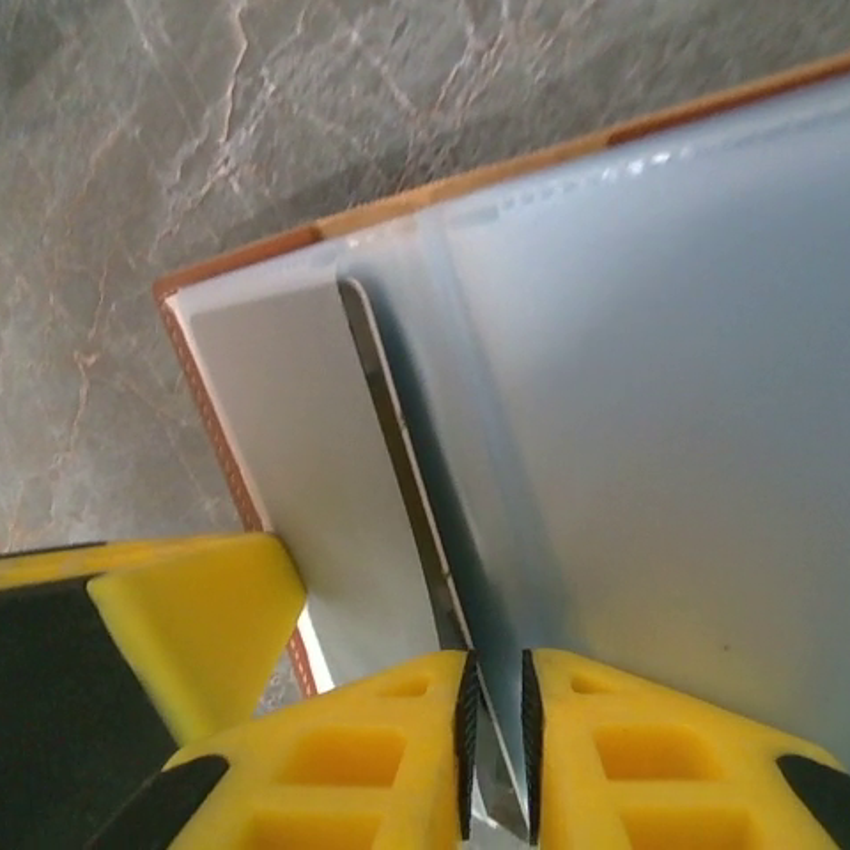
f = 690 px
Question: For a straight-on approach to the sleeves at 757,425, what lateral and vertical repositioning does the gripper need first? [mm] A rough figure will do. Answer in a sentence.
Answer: To point right at the sleeves at 757,425, I need to shift 24 mm right and 43 mm up.

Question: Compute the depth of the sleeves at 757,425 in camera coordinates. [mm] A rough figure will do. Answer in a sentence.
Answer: In this image, the depth of the sleeves at 757,425 is roughly 66 mm.

